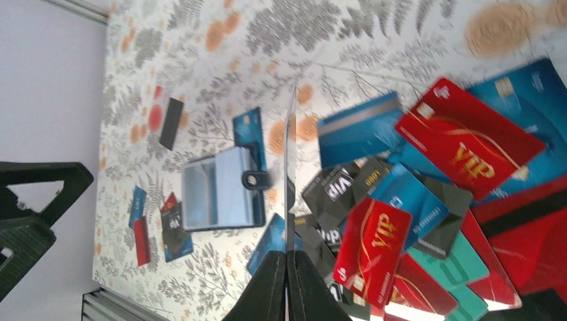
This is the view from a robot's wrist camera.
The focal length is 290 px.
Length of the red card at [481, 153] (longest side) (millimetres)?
Estimated 83 millimeters.

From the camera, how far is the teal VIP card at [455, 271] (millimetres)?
Roughly 205 millimeters.

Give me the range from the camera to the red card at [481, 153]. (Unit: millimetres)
It's roughly 202 millimeters from the lens.

